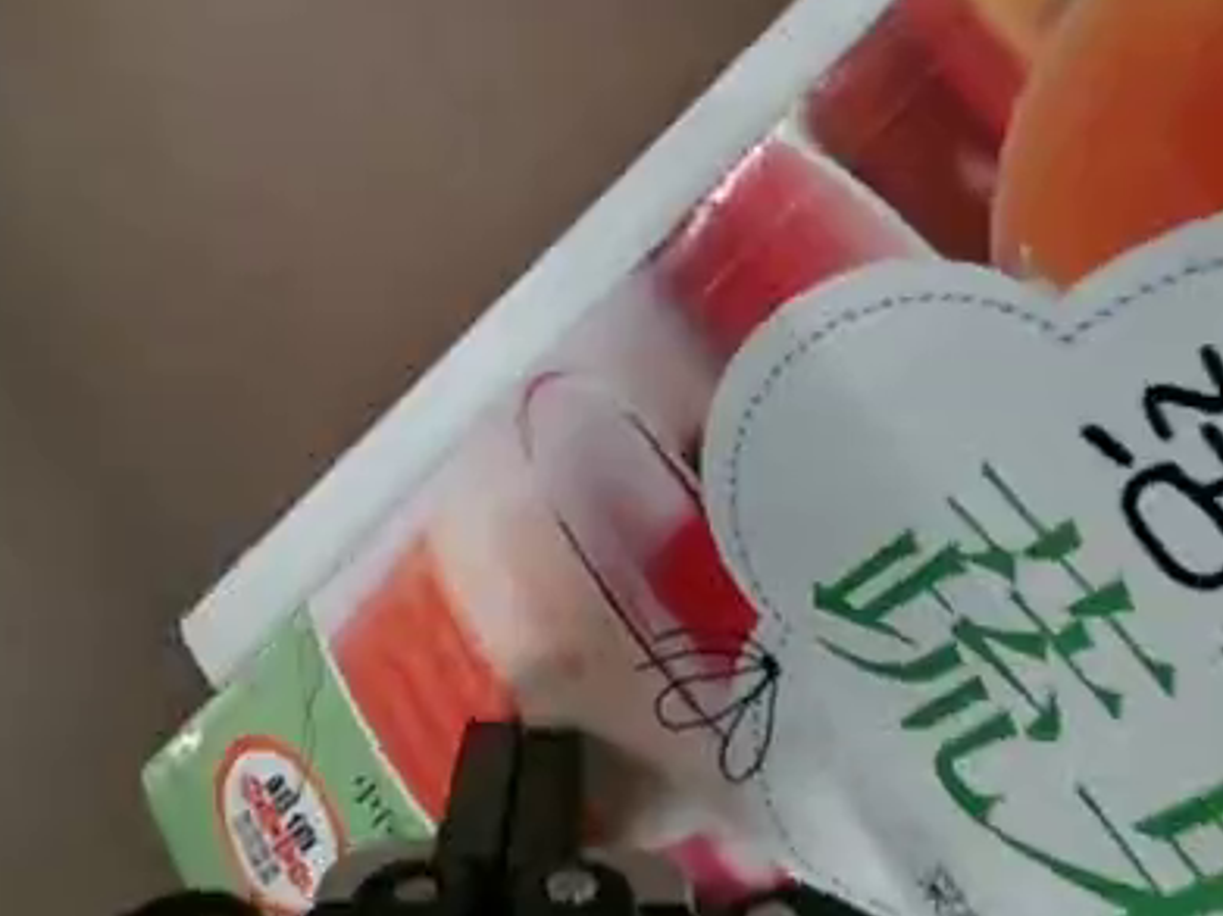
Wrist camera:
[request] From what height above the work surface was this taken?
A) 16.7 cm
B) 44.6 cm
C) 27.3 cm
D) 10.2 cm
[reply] A)
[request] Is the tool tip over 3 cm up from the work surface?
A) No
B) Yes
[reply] B)
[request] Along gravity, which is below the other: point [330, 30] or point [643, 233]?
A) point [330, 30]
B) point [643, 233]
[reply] A)
